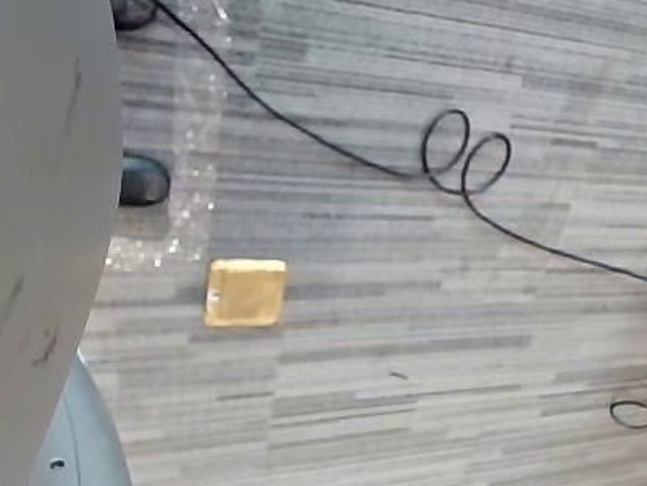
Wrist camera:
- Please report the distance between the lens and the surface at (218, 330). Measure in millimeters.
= 766
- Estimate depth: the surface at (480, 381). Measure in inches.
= 36.5
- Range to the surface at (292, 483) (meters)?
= 0.933
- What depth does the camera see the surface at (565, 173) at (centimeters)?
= 80.0
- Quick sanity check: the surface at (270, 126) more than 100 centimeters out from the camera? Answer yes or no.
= No
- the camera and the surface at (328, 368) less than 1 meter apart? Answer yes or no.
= Yes
